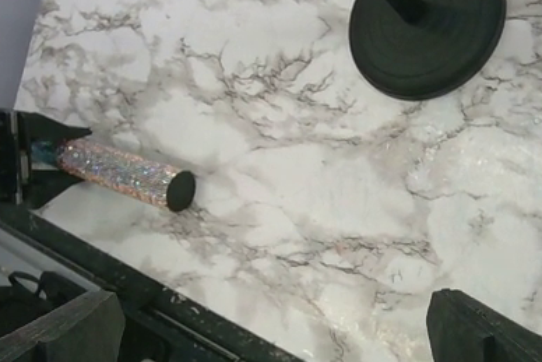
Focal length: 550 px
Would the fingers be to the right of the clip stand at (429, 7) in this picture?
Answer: No.
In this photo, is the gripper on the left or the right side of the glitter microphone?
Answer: Right.
